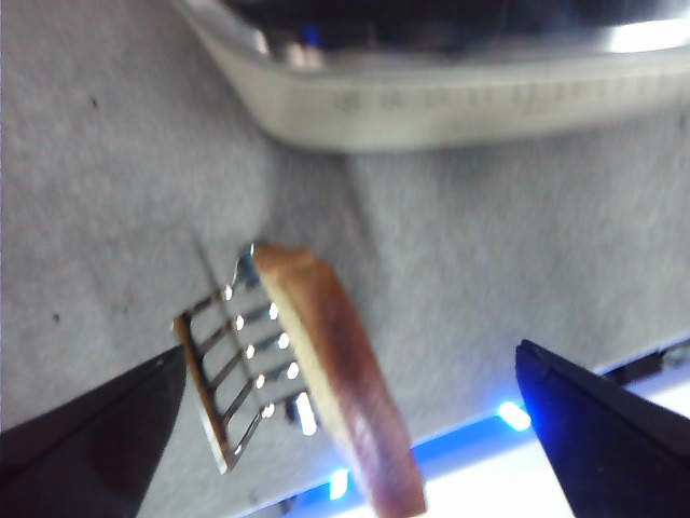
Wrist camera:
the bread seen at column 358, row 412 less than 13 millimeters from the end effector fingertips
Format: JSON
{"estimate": false}
